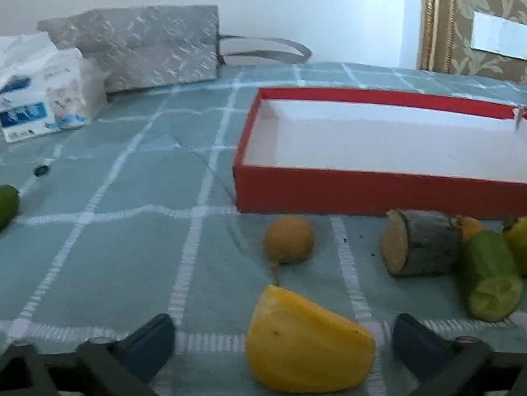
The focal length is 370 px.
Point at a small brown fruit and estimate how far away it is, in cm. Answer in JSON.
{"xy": [289, 238], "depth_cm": 19.5}
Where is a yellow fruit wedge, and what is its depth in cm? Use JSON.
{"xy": [302, 348], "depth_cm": 13.1}
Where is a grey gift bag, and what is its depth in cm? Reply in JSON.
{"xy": [146, 47], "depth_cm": 46.9}
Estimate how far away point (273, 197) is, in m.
0.234
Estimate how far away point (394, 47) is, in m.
0.773
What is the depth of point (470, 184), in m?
0.223
